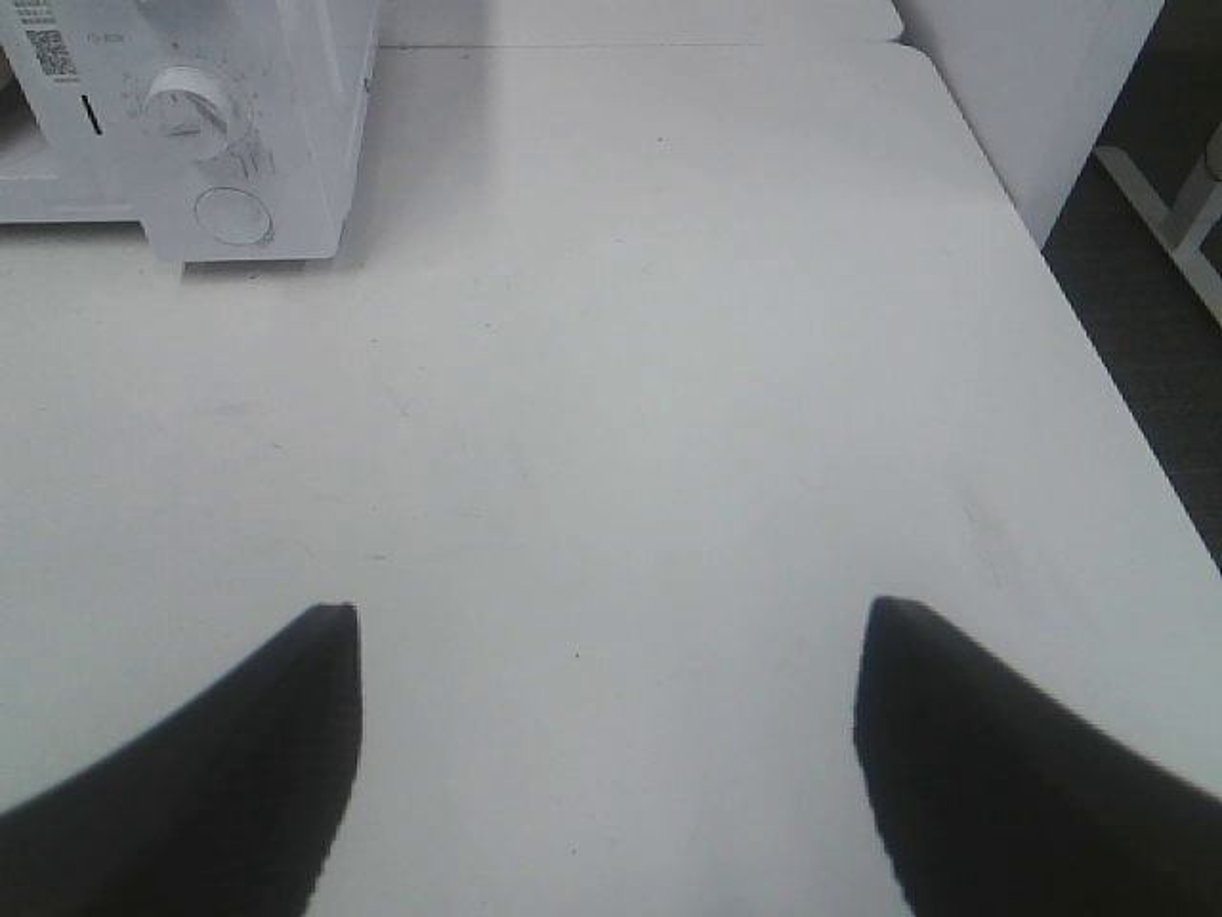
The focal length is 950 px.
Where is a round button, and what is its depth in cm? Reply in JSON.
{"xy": [231, 214], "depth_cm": 48.2}
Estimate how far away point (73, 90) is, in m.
0.43
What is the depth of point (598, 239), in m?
0.55
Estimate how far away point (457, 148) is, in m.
0.60
